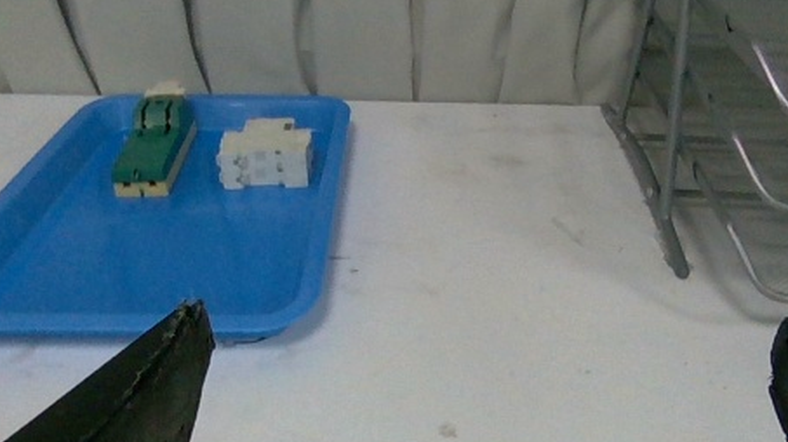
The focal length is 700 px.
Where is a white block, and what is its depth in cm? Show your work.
Pixel: (265, 157)
Endpoints: (218, 154), (310, 151)
Size in the image = √((310 − 218)² + (154 − 151)²) = 92 px
True size ≈ 7.8 cm
Distance from the camera = focal length × true size ÷ size in the image = 700 × 7.8 ÷ 92 = 59.3 cm
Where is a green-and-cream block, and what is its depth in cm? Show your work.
Pixel: (153, 150)
Endpoints: (128, 135), (187, 158)
Size in the image = √((187 − 128)² + (158 − 135)²) = 63 px
True size ≈ 5.5 cm
Distance from the camera = focal length × true size ÷ size in the image = 700 × 5.5 ÷ 63 = 61.1 cm
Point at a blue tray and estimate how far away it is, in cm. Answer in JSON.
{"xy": [124, 242], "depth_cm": 54.8}
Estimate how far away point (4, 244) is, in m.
0.524
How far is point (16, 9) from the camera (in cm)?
69.5
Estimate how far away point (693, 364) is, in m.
0.445
